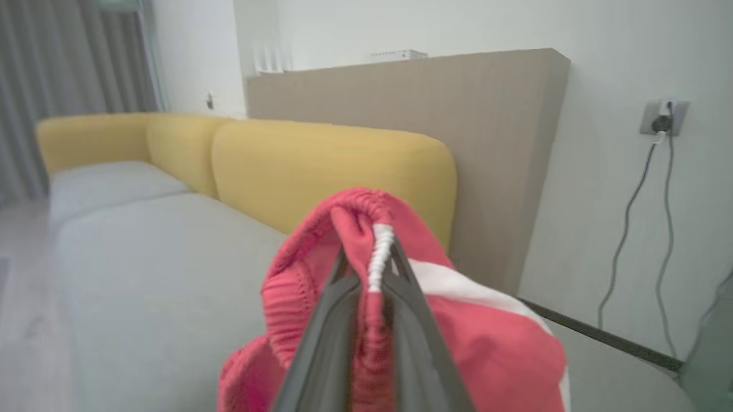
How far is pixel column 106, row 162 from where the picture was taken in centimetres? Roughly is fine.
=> around 204 cm
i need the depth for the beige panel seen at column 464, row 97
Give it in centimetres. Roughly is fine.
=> around 82 cm
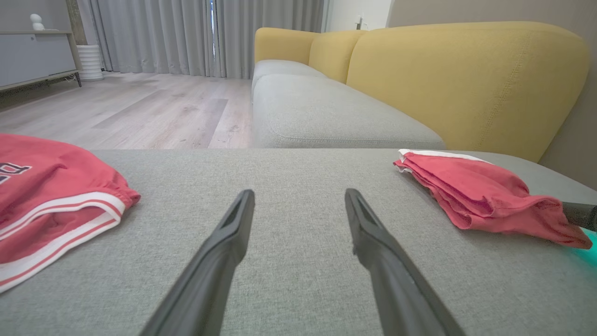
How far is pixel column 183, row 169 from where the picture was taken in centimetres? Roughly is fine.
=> around 30 cm
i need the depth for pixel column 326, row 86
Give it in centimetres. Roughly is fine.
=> around 109 cm
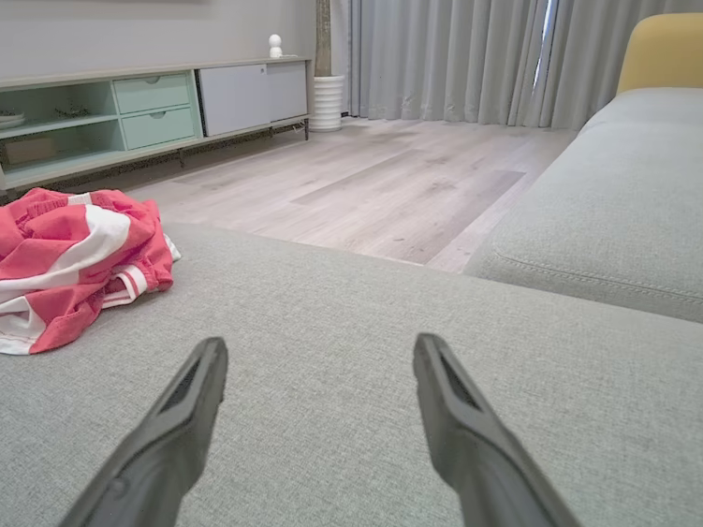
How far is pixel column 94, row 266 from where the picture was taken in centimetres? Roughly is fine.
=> around 35 cm
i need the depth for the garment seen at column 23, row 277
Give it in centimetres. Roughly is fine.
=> around 32 cm
